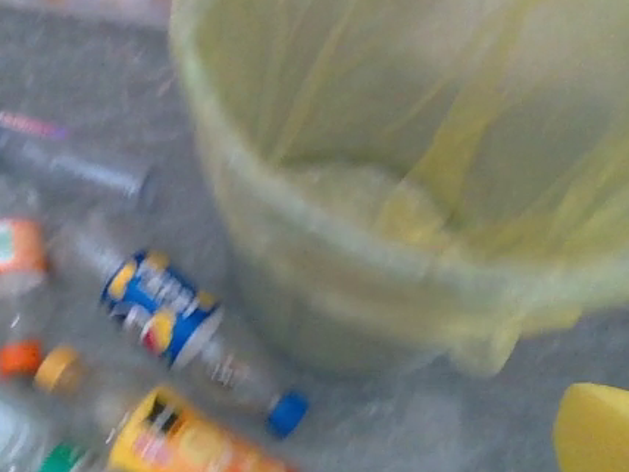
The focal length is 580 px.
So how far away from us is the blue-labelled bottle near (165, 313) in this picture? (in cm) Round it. About 41 cm
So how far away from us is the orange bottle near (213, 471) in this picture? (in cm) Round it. About 38 cm
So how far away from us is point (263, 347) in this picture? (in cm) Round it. About 46 cm
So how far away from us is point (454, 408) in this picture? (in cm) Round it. About 48 cm
